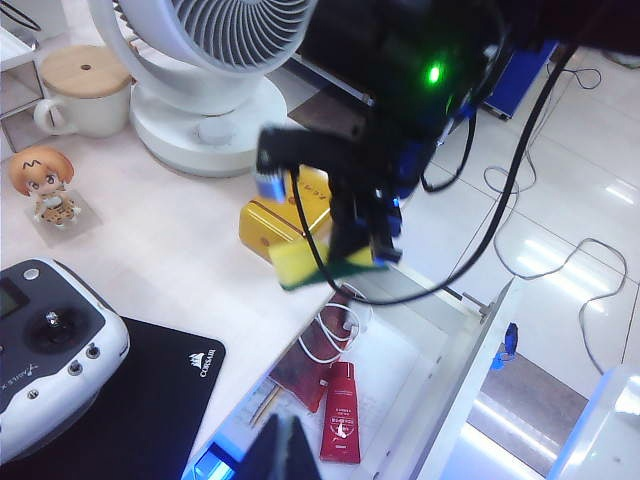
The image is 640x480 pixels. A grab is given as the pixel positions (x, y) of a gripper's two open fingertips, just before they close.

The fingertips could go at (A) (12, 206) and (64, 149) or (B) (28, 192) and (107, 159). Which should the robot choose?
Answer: A

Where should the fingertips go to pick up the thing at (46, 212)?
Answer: [[0, 193], [86, 163]]

